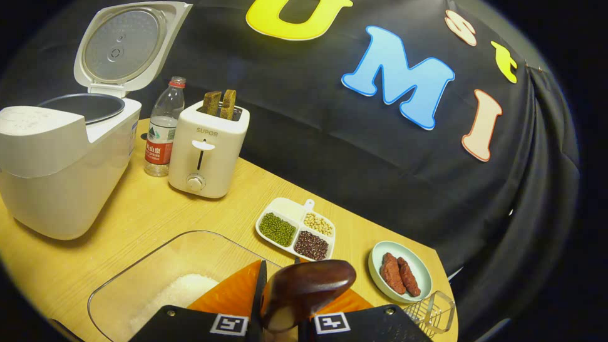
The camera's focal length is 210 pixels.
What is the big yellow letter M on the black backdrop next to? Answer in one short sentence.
The big letter M is blue, not yellow, and it is next to a letter I.

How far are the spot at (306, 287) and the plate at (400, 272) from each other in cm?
41.1 cm

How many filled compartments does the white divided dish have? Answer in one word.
Three

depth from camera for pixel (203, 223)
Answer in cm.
27.9 cm

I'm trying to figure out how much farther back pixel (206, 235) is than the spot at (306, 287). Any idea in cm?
20.2 cm

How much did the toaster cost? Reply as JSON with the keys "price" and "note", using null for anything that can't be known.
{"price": null, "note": "The photo doesn't show what the toaster cost."}

